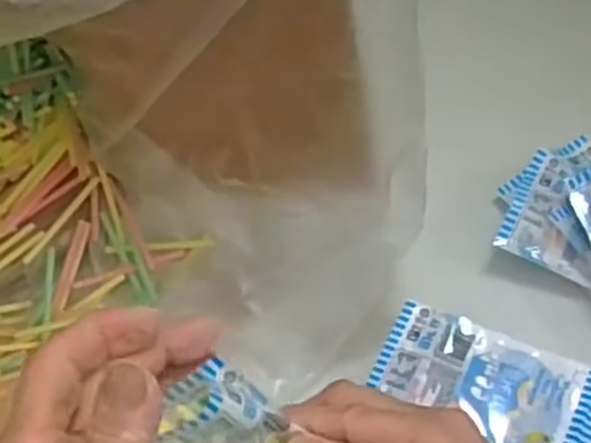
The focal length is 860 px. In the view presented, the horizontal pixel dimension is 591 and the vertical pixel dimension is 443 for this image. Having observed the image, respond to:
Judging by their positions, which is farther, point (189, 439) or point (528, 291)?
point (528, 291)

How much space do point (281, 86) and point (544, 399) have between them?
0.192 m

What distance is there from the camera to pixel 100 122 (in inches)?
17.30

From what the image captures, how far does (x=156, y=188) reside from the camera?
44.8cm

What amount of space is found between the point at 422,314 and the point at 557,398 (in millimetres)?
80

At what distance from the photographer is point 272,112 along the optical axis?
38.1 centimetres

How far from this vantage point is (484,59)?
61.0 centimetres

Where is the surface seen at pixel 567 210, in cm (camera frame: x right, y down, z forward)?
(14.4, -0.6, 44.7)

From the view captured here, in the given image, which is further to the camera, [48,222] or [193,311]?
[48,222]

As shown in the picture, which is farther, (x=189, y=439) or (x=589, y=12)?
(x=589, y=12)

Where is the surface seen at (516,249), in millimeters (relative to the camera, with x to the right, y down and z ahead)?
(118, 15, 452)

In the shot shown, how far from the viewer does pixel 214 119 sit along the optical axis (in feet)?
1.336

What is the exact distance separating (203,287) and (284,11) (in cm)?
16.1

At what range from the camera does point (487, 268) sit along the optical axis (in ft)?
1.538

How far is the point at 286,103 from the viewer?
1.227 feet

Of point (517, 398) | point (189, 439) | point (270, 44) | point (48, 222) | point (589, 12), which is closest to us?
point (189, 439)

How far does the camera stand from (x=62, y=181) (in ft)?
1.646

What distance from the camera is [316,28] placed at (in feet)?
1.157

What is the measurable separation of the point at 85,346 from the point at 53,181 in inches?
8.79

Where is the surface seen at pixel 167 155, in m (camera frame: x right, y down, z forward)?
(-0.064, -0.033, 0.441)

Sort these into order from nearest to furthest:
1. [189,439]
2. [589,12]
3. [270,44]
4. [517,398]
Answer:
[189,439]
[270,44]
[517,398]
[589,12]

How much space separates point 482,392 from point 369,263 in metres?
0.086

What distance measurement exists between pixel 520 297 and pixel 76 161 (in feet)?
0.853
